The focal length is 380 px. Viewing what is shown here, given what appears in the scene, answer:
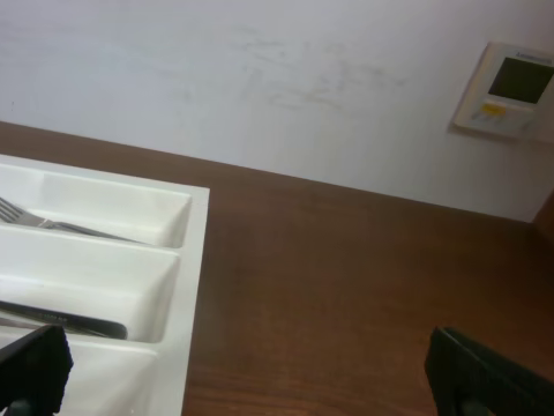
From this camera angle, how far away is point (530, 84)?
1.918ft

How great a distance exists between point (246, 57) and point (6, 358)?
534 millimetres

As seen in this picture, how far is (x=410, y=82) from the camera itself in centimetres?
57.7

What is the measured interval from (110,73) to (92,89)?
39mm

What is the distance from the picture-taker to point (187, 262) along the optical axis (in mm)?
300

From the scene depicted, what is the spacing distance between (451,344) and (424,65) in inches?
22.14

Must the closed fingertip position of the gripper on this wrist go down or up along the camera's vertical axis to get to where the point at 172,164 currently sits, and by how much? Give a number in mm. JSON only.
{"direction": "up", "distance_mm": 101}

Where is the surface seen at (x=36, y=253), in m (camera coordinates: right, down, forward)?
(-0.199, 0.038, 0.291)

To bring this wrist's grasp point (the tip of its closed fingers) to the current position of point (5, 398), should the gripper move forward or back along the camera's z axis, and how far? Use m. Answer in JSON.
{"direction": "back", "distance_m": 0.027}

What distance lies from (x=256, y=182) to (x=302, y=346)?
1.027 feet

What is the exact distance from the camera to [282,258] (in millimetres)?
424

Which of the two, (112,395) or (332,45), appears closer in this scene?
(112,395)

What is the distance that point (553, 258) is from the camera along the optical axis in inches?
24.11

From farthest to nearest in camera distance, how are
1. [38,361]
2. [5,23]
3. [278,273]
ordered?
[5,23] > [278,273] > [38,361]

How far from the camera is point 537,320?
1.472ft

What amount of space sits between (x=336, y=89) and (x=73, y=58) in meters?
0.393

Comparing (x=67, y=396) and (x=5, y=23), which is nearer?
(x=67, y=396)

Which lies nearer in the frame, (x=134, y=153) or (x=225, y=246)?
(x=225, y=246)

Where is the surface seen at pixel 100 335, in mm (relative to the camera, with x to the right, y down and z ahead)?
(-131, 95, 268)

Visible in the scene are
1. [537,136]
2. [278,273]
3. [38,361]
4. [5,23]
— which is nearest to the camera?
[38,361]

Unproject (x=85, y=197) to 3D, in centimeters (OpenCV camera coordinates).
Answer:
(-20.3, -1.2, 38.1)

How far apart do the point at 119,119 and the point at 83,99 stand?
6.0 centimetres

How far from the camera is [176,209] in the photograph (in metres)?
0.398

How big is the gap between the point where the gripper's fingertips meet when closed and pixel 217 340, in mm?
223

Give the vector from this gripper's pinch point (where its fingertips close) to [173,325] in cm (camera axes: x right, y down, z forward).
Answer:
(-5.9, 4.2, 14.6)

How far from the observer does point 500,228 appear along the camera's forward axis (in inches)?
26.11

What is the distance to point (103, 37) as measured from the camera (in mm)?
512
